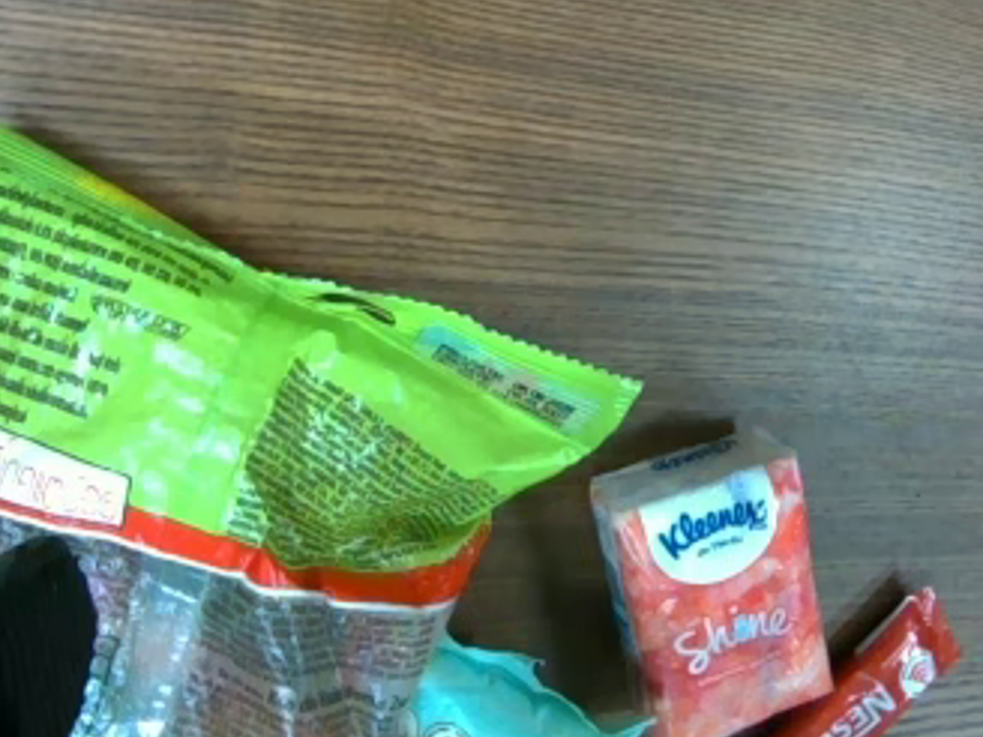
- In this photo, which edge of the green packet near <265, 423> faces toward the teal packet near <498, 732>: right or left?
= right
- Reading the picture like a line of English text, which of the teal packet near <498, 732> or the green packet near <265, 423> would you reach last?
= the teal packet
